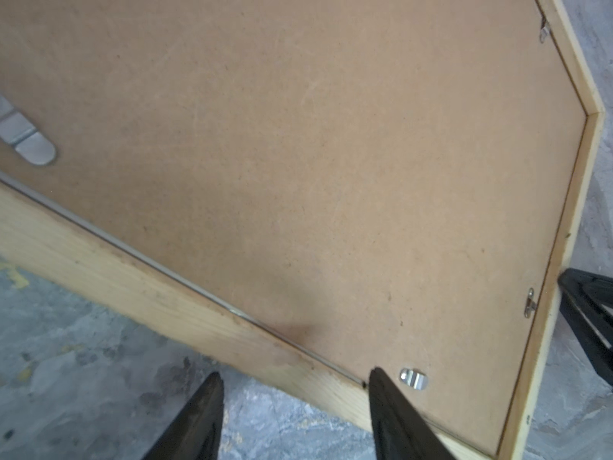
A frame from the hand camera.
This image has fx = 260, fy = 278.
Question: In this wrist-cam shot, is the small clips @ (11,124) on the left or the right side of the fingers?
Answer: Hmm, left.

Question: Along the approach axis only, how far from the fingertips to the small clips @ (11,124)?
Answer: 2.2 cm more.

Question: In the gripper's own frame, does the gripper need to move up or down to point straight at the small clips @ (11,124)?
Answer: The gripper should go up.

